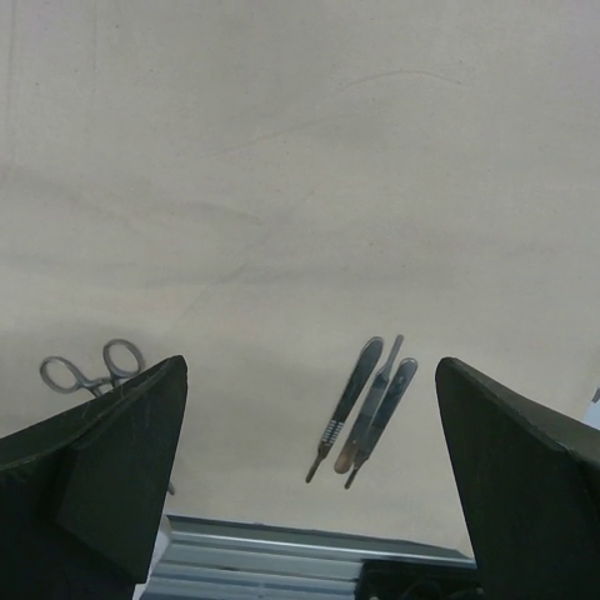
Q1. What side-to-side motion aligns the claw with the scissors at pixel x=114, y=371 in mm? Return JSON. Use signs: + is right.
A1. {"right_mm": -129}

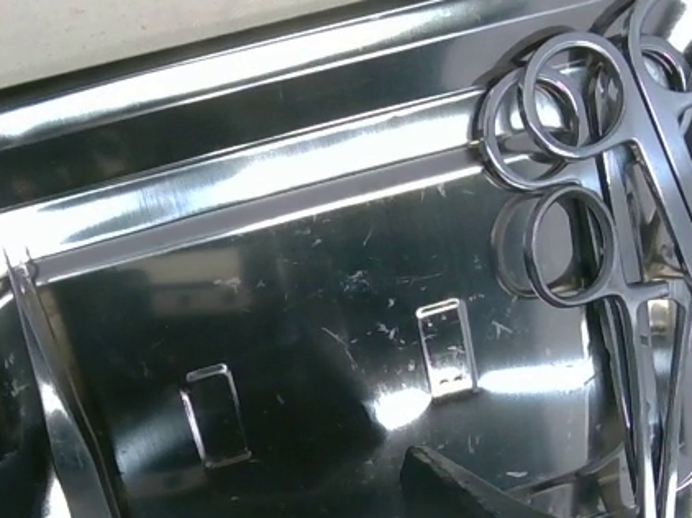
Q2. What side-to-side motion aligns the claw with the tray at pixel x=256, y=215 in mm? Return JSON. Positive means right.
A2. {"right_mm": 9}

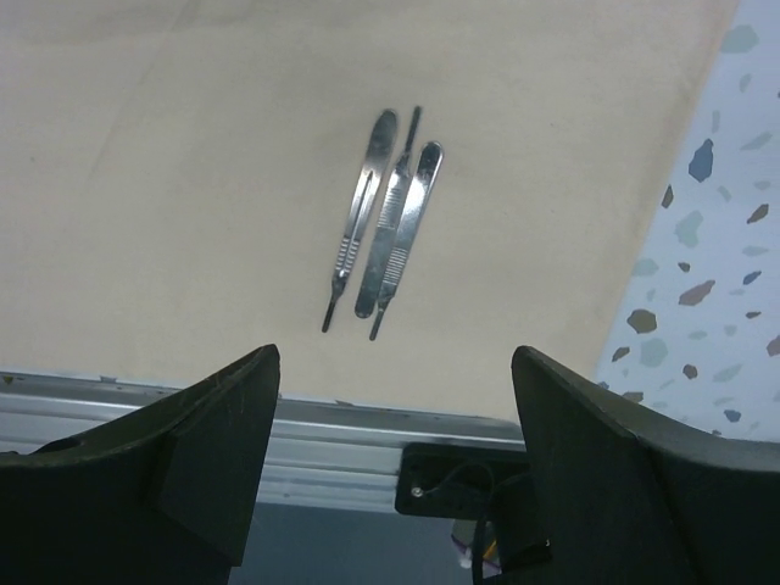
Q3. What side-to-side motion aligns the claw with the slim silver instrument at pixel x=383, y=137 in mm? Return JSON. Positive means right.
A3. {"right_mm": -7}

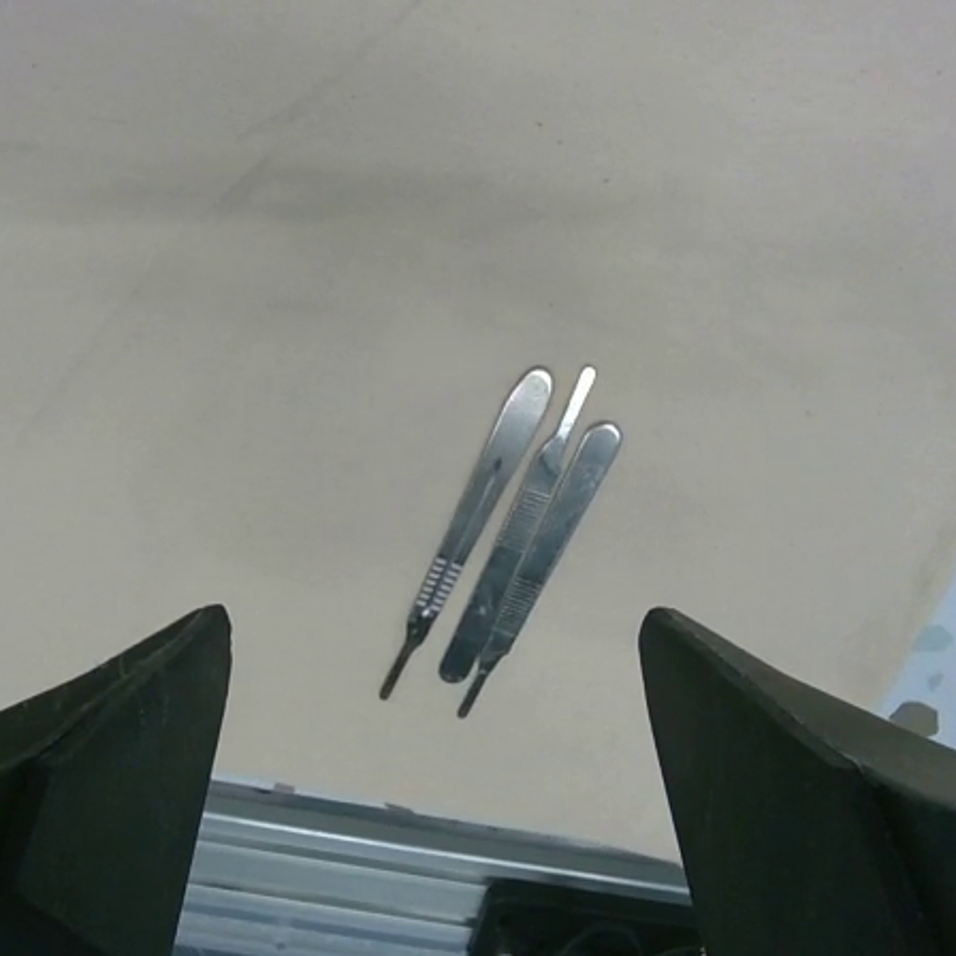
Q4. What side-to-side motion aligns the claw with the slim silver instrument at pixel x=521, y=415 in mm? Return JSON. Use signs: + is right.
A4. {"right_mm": 25}

